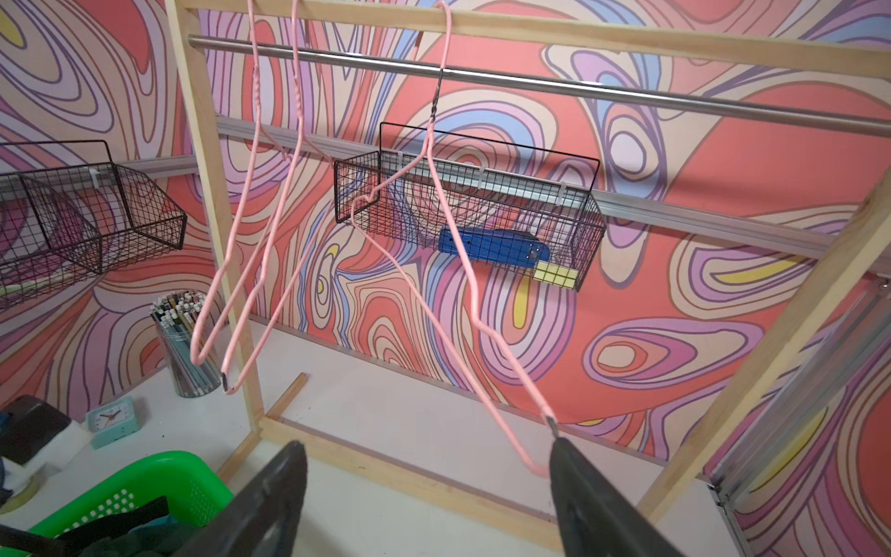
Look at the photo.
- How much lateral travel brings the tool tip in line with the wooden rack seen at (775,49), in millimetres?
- Close to 218 mm to the right.
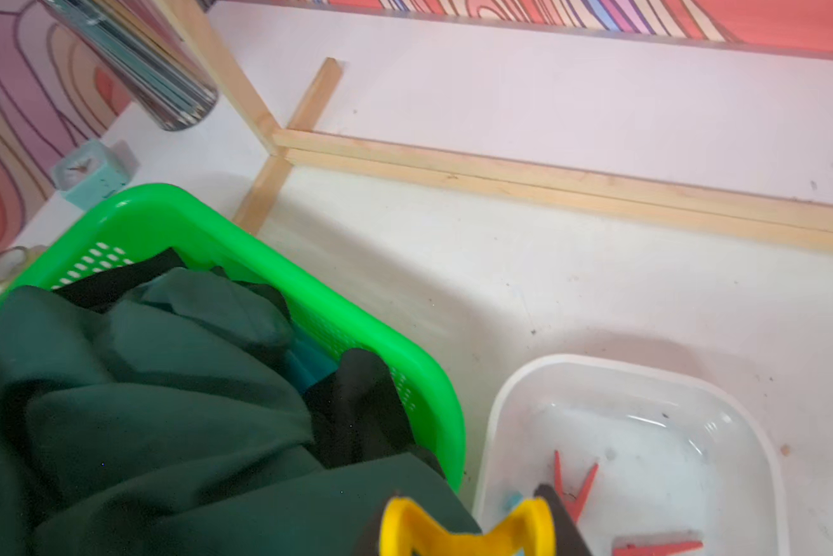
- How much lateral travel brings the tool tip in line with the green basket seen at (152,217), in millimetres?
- Close to 288 mm to the left.
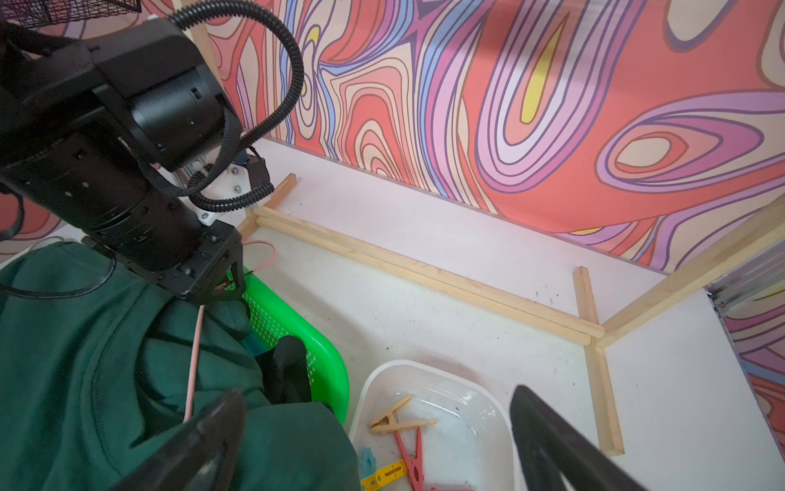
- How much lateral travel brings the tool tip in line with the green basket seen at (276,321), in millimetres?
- Close to 125 mm to the left.
